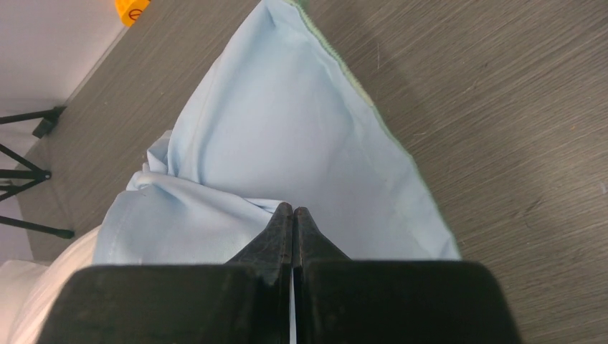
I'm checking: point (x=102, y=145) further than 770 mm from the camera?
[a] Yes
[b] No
[b] No
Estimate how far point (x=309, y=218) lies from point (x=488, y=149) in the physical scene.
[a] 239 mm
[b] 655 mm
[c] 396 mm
[a] 239 mm
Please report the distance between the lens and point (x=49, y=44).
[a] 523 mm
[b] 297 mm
[a] 523 mm
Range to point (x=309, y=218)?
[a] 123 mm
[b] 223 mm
[a] 123 mm
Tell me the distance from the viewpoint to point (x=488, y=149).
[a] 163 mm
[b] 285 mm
[b] 285 mm
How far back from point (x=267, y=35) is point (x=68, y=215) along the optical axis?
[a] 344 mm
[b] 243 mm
[a] 344 mm
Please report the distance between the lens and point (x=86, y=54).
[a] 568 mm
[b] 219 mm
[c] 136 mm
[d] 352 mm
[a] 568 mm
